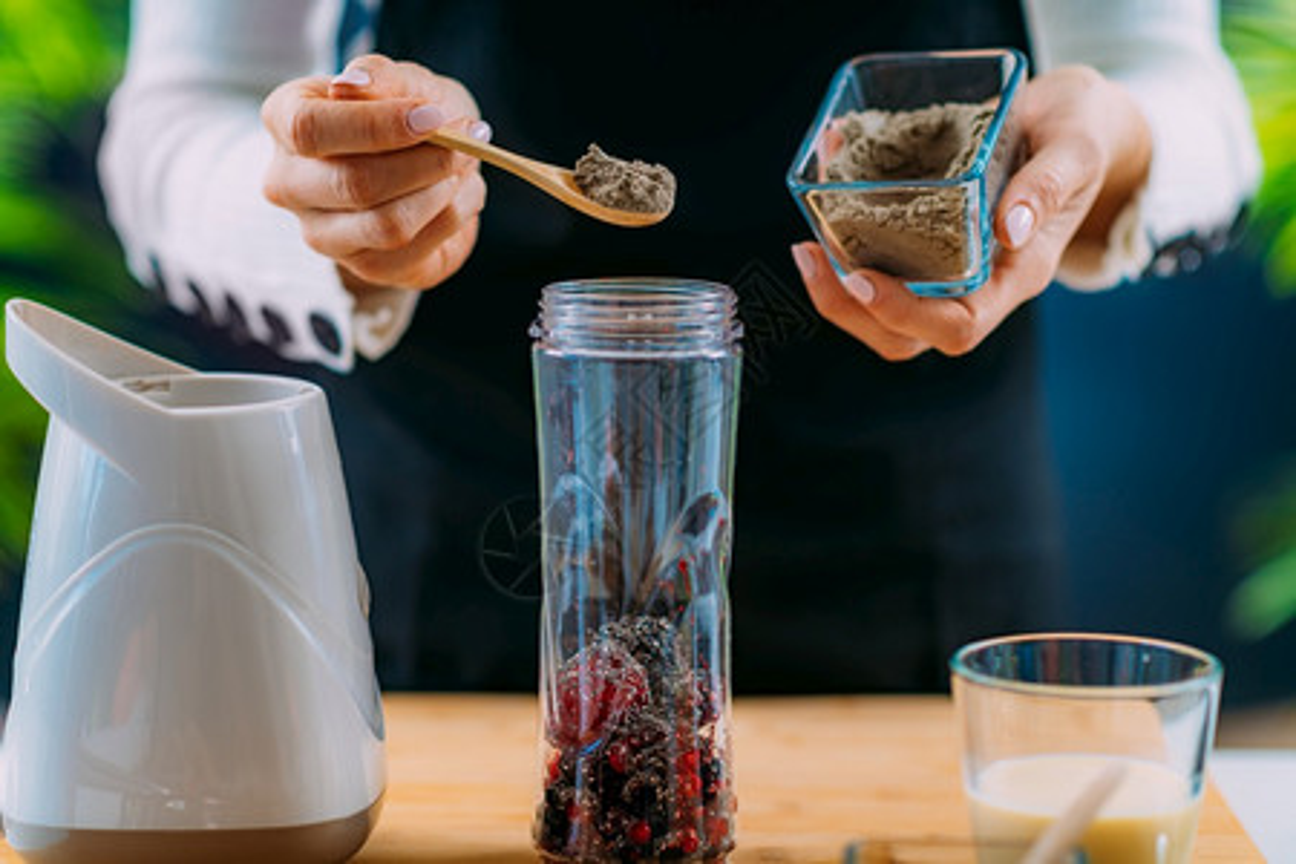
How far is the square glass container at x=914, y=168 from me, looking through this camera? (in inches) approximately 36.2 in
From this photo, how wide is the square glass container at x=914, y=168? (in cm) approximately 7.3 cm
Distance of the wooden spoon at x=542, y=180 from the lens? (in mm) approximately 839 mm
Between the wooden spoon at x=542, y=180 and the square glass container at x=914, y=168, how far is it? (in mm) approximately 160 mm
